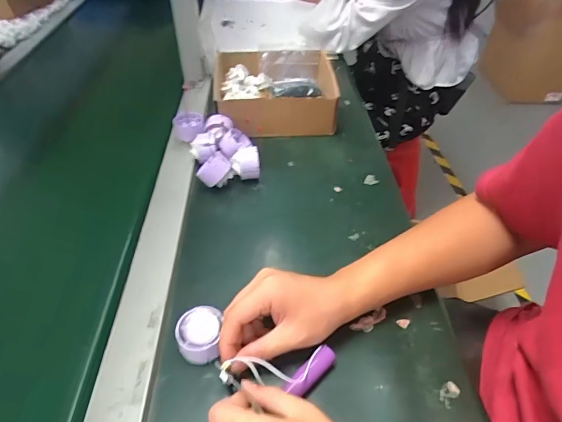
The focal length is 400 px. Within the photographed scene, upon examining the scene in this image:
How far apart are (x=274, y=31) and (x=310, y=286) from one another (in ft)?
2.79

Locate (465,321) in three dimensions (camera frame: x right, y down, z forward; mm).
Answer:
(240, 143, 526)

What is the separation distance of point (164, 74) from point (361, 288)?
3.708 ft

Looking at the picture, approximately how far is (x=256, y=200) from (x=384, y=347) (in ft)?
0.87

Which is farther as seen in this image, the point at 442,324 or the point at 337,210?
the point at 337,210

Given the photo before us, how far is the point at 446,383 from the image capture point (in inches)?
14.79

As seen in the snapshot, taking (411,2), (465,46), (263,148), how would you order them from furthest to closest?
(465,46) → (411,2) → (263,148)

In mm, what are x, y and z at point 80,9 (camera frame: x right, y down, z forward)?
(-586, -588, 1153)

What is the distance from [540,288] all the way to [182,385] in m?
0.78

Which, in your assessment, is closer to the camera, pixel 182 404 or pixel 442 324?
pixel 182 404

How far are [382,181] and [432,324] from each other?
0.24m

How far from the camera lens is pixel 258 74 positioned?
777 mm

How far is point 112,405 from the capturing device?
1.159ft

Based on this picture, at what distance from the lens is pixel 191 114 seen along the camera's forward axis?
635mm

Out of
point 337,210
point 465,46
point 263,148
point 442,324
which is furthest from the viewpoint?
point 465,46

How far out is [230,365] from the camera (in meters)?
0.35

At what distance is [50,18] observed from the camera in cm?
105.6

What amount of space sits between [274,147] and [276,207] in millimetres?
132

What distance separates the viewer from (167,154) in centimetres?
64.7

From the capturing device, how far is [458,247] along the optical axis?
1.365 ft

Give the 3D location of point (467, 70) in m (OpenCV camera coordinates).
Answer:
(0.468, -0.353, 1.011)

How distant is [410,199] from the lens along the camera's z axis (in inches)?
51.38

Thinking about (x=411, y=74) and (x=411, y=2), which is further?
(x=411, y=74)
